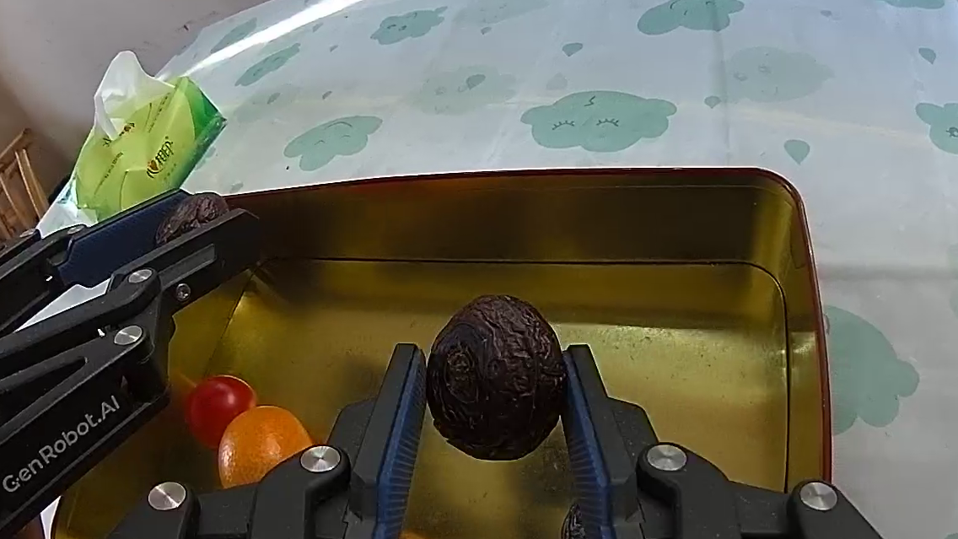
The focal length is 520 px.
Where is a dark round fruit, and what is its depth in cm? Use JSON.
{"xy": [496, 363], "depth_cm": 10.1}
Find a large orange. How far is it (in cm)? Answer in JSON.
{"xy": [262, 436], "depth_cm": 14.7}
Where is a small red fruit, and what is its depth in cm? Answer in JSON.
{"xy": [215, 401], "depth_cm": 16.7}
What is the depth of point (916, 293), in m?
0.131
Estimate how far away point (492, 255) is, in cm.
19.4
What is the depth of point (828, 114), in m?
0.190
